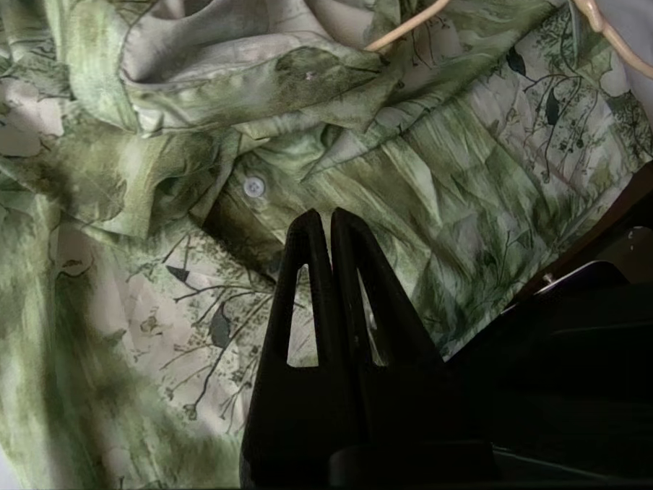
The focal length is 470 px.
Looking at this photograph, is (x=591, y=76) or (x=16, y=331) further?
(x=591, y=76)

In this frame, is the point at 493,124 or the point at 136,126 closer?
the point at 136,126

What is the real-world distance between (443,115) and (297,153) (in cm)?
10.4

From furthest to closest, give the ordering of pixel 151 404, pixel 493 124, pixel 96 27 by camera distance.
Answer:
pixel 493 124 > pixel 151 404 > pixel 96 27

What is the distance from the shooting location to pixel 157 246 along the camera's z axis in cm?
24.8

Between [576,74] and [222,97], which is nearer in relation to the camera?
[222,97]

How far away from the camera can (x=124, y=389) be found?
24.8 centimetres

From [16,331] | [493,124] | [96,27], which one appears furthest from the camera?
[493,124]

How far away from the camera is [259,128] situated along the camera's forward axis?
8.82 inches

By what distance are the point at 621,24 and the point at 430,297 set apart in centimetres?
26.6

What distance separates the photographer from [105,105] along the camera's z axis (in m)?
0.18

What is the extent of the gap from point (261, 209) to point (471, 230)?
0.480ft

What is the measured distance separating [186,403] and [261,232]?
10.8 cm

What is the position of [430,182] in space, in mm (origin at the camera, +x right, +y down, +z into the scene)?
(65, -40, 309)

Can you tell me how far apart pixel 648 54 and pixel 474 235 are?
0.696 ft

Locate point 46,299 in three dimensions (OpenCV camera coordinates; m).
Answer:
(-0.142, 0.028, 0.223)

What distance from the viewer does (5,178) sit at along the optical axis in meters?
0.21

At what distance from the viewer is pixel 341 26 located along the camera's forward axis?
0.743 feet

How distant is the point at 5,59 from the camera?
22.7 centimetres

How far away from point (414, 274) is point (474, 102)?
12.4cm

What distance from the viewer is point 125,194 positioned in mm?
224

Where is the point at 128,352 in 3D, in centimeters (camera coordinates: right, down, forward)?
(-11.1, 6.0, 25.1)

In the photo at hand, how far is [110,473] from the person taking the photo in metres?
0.24
